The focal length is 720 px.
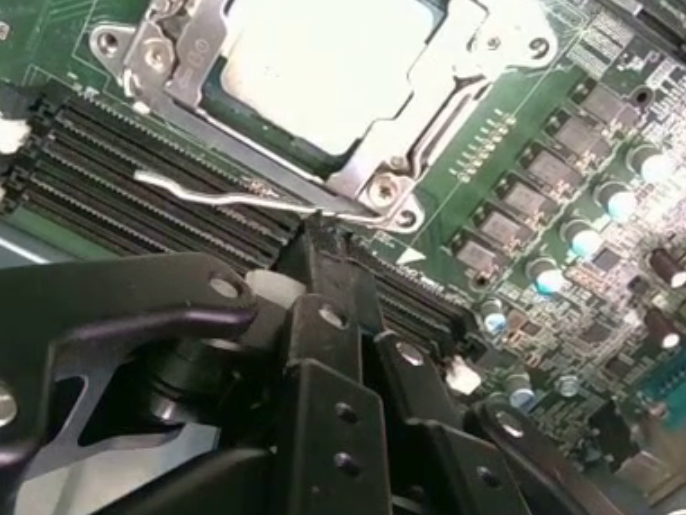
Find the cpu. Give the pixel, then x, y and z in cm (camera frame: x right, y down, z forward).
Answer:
(326,38), at (-0.4, -5.3, 17.7)

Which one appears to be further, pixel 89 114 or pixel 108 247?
pixel 108 247

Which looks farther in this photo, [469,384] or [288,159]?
[469,384]

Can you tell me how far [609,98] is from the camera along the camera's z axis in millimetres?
190

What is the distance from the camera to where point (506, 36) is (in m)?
0.183

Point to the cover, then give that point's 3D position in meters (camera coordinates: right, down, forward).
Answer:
(497,20), at (0.037, -0.058, 0.182)

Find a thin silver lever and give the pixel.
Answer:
(242, 198)

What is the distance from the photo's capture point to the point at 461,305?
225 millimetres

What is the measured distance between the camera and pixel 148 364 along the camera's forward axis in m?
0.103

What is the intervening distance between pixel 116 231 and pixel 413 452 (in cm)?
13.3

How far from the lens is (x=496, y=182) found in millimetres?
206

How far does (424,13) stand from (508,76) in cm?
3.1

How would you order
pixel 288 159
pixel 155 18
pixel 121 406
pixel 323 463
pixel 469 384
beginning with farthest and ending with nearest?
pixel 469 384 → pixel 288 159 → pixel 155 18 → pixel 121 406 → pixel 323 463

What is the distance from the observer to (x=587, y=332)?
233 millimetres

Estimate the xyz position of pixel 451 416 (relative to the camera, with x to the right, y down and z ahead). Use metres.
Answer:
(0.017, 0.025, 0.111)

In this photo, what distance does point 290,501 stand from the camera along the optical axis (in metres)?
0.072

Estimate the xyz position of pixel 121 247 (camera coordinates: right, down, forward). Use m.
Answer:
(-0.066, -0.003, 0.208)

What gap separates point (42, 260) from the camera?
203mm

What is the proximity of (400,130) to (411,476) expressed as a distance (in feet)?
0.363
